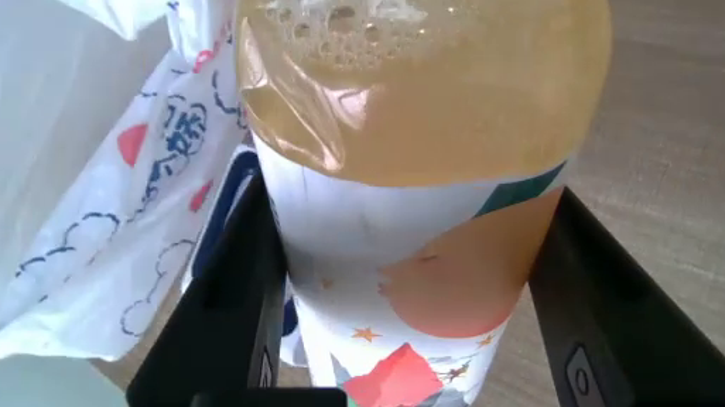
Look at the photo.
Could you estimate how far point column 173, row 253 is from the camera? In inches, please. 13.1
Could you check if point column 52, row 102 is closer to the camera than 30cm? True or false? false
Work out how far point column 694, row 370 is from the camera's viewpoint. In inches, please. 2.7
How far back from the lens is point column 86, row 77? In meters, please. 0.378
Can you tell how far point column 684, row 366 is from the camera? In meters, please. 0.068
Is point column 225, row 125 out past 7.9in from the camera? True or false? true
